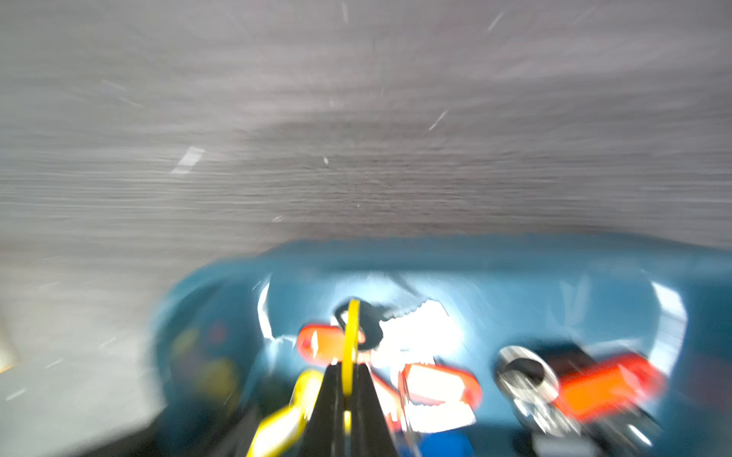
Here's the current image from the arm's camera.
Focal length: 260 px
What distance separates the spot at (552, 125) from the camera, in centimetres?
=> 11.8 centimetres
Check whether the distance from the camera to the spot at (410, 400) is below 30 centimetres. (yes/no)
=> yes
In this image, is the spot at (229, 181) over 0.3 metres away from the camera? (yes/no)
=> no
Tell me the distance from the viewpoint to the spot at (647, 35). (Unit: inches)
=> 4.1 inches
